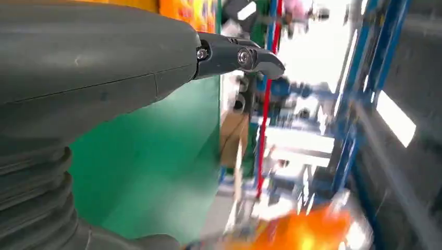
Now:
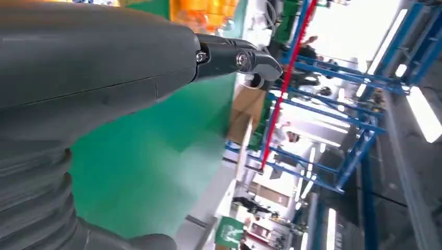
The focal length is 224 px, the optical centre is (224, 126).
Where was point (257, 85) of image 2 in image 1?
[239, 111]
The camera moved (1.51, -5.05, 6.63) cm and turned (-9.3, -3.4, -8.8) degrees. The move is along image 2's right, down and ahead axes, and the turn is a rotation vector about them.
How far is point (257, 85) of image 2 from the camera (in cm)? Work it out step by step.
Match in image 1: (239, 111)
Lens distortion: small
With the camera's turn undone = (239, 111) rotated by (9.3, 3.4, 8.8) degrees = (258, 77)
Shift in y = 77 - 85 = -8 px, too small to triangulate
Depth by eye ≈ 105.3 cm
